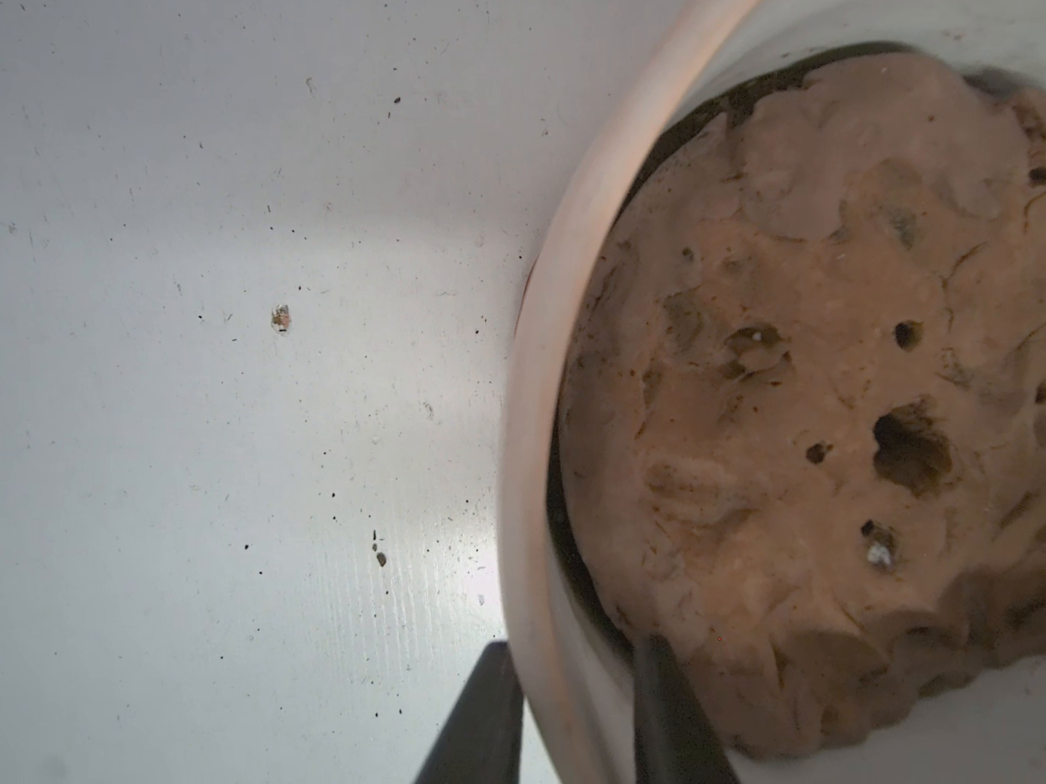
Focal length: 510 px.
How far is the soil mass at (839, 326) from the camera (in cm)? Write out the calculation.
Real size ≈ 14.7 cm
Opposite edges: (750, 113), (984, 669)
Size in pixels = √((984 - 750)² + (669 - 113)²) = 603 px
Depth = focal length × real size / size in pixels = 510 × 14.7 / 603 = 12.4 cm
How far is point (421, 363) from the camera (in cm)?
20.3
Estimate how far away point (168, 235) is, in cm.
19.4
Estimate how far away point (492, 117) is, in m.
0.196
